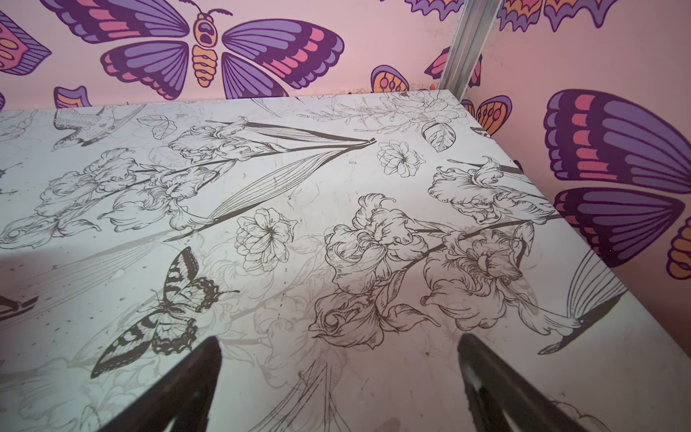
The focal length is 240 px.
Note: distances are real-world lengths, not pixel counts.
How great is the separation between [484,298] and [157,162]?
1.162 feet

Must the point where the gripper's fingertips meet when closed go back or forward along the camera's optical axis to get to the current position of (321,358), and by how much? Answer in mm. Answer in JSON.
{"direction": "forward", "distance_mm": 67}

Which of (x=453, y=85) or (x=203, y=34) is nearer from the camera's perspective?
(x=203, y=34)

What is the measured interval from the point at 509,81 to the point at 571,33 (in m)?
0.082

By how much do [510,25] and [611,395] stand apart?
1.305 feet

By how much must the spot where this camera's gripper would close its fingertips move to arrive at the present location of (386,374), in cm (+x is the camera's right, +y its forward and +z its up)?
(2.9, 6.3, -4.7)

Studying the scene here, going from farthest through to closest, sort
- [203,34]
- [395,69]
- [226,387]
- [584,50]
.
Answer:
[395,69]
[203,34]
[584,50]
[226,387]

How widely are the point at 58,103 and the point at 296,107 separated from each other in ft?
1.131

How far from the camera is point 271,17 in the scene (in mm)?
342

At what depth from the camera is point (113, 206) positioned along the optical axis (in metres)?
0.234

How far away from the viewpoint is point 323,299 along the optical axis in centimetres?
18.7

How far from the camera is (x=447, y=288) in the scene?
0.196 meters

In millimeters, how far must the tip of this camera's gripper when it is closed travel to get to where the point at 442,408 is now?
101

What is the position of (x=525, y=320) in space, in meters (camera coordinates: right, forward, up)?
(0.140, 0.182, -0.075)

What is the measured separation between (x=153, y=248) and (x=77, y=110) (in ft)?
0.971

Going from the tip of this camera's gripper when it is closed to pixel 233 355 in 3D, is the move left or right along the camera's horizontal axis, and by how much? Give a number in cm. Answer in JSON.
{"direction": "left", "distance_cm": 7.2}

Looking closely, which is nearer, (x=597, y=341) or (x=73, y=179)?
(x=597, y=341)

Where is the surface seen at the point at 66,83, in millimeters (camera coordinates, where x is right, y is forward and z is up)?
(-387, 341, 172)

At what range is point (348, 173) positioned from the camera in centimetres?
27.7

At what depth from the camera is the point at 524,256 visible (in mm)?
217

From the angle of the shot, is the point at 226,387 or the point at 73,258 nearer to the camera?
the point at 226,387

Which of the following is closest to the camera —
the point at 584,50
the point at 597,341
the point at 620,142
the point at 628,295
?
the point at 597,341

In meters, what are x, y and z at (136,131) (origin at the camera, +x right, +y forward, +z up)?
(-0.263, 0.311, 0.099)

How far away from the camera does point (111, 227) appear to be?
8.63 inches

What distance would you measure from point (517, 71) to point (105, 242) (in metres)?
0.504

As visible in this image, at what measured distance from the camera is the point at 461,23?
1.247 feet

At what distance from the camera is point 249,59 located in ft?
1.204
